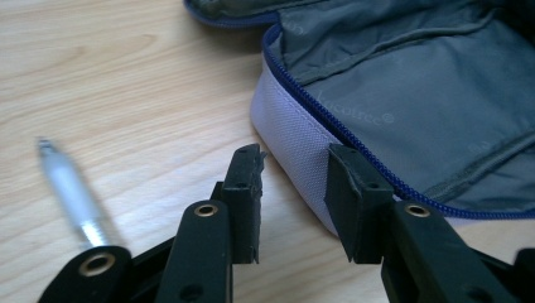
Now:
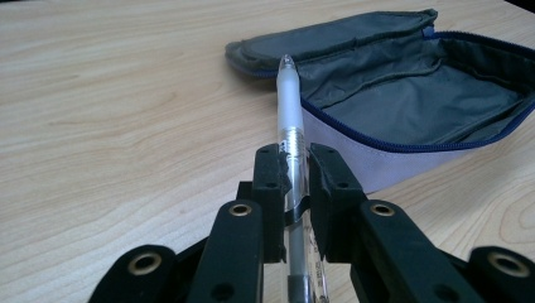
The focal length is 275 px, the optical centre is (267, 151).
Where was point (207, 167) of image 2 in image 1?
[96, 171]
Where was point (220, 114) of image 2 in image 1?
[141, 83]
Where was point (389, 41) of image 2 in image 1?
out of view
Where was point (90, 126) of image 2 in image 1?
out of view
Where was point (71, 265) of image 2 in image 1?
out of view
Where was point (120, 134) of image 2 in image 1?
out of view
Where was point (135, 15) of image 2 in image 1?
out of view
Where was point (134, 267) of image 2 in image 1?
on the gripper
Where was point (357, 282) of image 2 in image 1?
on the gripper
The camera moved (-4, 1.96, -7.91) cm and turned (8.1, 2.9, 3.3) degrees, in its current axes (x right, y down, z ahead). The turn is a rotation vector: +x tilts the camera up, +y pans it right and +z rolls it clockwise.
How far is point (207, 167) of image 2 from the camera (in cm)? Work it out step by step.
In image 1: (96, 171)
Lens distortion: small
Corrected for the turn = (96, 171) rotated by (-8.1, -2.9, -3.3) degrees = (74, 223)
Parallax in x = 74 − 207 = -133 px
Pixels from centre = 74 − 267 = -193 px
Depth = (focal length × move right − pixels from centre × move ahead) ÷ parallax = (275 × (-4) − (-193) × (-7.91)) ÷ (-133) = (-1100 − 1526.63) ÷ (-133) = -2626.63 ÷ (-133) = 19.7 cm
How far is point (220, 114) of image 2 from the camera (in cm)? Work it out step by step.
In image 1: (141, 83)
Lens distortion: small
Corrected for the turn = (141, 83) rotated by (-8.1, -2.9, -3.3) degrees = (124, 130)
Parallax in x = 124 − 220 = -96 px
Pixels from centre = 124 − 267 = -143 px
Depth = (focal length × move right − pixels from centre × move ahead) ÷ parallax = (275 × (-4) − (-143) × (-7.91)) ÷ (-96) = (-1100 − 1131.13) ÷ (-96) = -2231.13 ÷ (-96) = 23.2 cm
